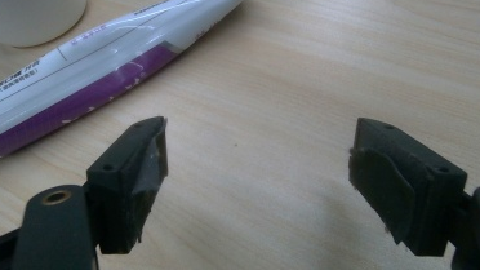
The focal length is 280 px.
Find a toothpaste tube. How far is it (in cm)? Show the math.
Position in the image: (93, 67)
Edges: (92, 29), (125, 91)
Apparent size = √((125 - 92)² + (91 - 29)²) = 70 px
Physical size ≈ 3.6 cm
Distance from the camera = focal length × physical size / apparent size = 280 × 3.6 / 70 = 14.4 cm
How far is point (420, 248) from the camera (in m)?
0.066
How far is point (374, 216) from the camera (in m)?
0.114
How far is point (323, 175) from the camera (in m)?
0.125
